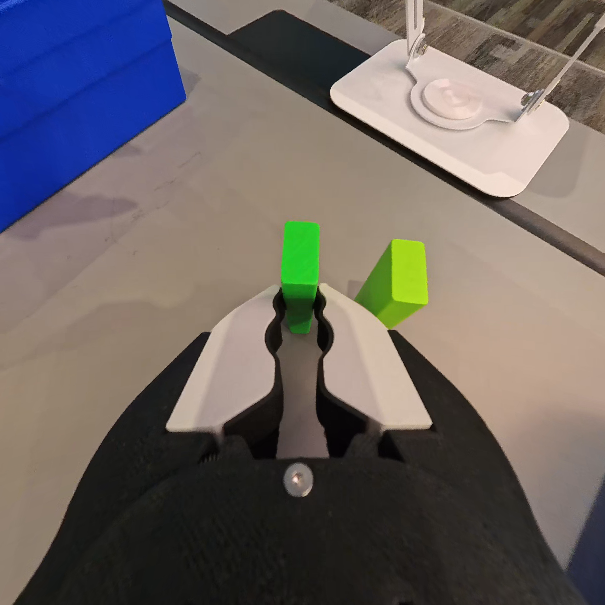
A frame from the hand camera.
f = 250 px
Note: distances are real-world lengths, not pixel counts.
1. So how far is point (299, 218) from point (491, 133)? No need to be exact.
Around 0.23 m
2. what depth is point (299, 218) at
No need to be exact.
Around 0.22 m
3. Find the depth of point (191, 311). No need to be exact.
Around 0.19 m
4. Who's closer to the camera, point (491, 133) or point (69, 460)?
Point (69, 460)
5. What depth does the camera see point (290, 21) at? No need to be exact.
Around 0.34 m
